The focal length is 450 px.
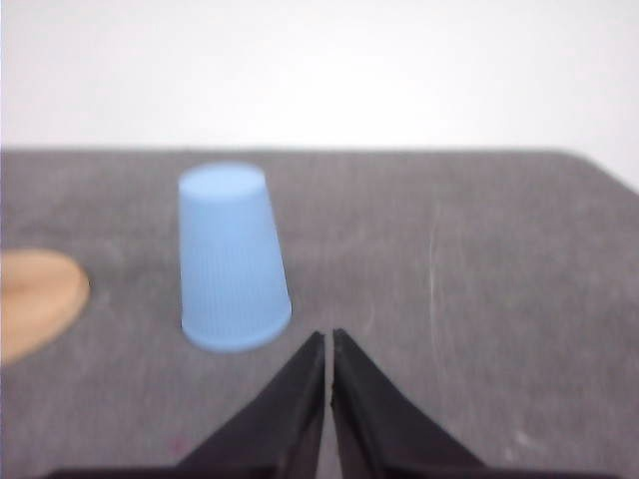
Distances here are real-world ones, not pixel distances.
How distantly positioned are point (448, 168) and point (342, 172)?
0.502ft

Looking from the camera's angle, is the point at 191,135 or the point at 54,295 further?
the point at 191,135

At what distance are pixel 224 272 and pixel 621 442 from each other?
25.4cm

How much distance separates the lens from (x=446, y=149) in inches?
27.96

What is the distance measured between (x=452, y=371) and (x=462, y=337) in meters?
0.04

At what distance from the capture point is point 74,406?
274 mm

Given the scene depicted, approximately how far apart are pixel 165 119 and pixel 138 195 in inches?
7.66

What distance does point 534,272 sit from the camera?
15.94 inches

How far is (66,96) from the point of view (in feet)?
2.25

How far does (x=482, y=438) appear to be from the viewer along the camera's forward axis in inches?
10.04

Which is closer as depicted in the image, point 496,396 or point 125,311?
point 496,396

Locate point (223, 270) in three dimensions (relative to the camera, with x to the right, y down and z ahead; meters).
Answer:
(-0.069, 0.022, 0.298)

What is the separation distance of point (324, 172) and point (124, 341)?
0.38m

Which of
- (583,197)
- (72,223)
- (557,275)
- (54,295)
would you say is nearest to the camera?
(54,295)

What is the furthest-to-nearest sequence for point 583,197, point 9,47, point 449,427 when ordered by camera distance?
point 9,47, point 583,197, point 449,427

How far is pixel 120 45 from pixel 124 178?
0.20 m

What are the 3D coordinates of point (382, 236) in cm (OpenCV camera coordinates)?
(5.7, -0.2, 46.6)

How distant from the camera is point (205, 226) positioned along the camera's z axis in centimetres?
28.7

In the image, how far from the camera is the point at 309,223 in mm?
494

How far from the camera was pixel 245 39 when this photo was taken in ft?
2.11

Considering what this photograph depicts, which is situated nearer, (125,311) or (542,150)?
(125,311)

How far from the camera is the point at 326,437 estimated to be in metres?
0.26

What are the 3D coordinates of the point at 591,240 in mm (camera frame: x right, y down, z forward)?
(265, 3, 456)
